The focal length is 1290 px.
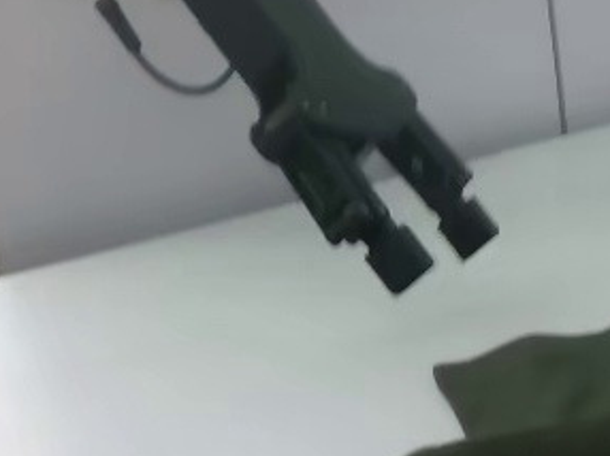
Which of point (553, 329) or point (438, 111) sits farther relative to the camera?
point (438, 111)

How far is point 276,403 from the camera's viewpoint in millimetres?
628

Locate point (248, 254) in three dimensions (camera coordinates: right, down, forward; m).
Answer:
(-0.035, 0.017, 0.806)

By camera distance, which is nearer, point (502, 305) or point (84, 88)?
point (502, 305)

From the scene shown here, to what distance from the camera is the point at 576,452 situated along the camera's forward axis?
508mm

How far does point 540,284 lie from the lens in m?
0.69

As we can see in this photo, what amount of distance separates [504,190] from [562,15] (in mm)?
149

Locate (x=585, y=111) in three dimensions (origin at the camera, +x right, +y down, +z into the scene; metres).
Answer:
(0.200, -0.083, 0.915)

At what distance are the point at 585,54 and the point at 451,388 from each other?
1.241 ft

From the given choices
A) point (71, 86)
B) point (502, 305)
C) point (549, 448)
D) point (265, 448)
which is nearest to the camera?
point (549, 448)

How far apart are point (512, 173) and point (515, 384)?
275 millimetres

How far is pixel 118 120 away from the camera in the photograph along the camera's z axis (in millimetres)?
871

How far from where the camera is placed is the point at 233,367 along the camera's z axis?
2.207 feet

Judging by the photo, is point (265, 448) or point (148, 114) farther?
point (148, 114)

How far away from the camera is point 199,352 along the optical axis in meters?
0.70

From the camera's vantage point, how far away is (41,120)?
2.837 feet

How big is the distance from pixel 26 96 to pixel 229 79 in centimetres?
13.1

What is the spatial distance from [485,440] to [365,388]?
0.12 meters

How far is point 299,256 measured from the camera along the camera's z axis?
2.583ft

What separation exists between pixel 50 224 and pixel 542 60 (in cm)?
35.7

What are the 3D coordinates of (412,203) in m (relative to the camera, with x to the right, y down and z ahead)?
(0.069, -0.016, 0.827)

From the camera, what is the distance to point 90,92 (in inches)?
33.91

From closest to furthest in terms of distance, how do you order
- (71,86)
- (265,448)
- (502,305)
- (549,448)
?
(549,448) → (265,448) → (502,305) → (71,86)
